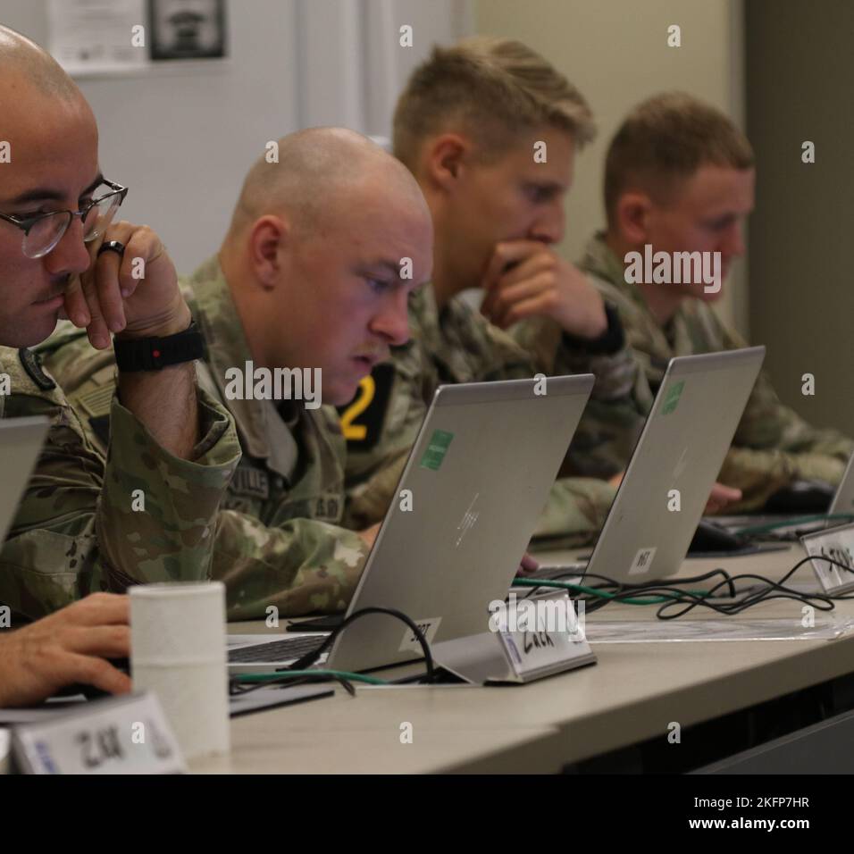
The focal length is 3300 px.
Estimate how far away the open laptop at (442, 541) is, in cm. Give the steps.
Edges: (590, 377), (325, 666)
Actual size ≈ 28.5 cm
Apparent size = √((590 − 325)² + (666 − 377)²) = 392 px
Depth = focal length × actual size / apparent size = 3300 × 28.5 / 392 = 239.9 cm
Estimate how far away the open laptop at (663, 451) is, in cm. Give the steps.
Edges: (721, 353), (627, 583)
Actual size ≈ 21.5 cm
Apparent size = √((721 − 627)² + (583 − 353)²) = 248 px
Depth = focal length × actual size / apparent size = 3300 × 21.5 / 248 = 286.1 cm
